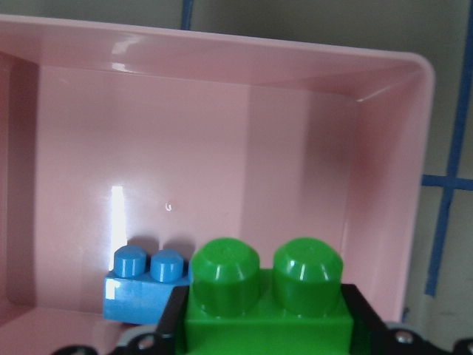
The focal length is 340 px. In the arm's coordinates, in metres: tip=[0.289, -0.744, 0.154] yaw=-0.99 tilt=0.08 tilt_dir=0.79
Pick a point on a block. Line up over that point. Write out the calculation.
Block: pixel (137, 290)
Spot straight below the gripper: (263, 301)
Error right in the image ≈ -0.098 m
Error up in the image ≈ -0.036 m, after correcting for the viewing angle (in raw pixels, the point is above the landing spot)
Image right, in the arm's axes = (cos(yaw), sin(yaw)) = (cos(-0.99), sin(-0.99)) = (0.549, -0.836)
Image up, in the arm's axes = (-sin(yaw), cos(yaw)) = (0.836, 0.549)
Move = error right × image right + error up × image up = -0.098 × (0.549, -0.836) + (-0.036) × (0.836, 0.549) = (-0.084, 0.062) m
New position = tip + move = (0.289, -0.744) + (-0.084, 0.062) = (0.205, -0.682) m
Length of the move = √((-0.084)² + 0.062²) = 0.104 m
Already lined up (within 0.02 m)? 0.104 ≥ 0.02, so no
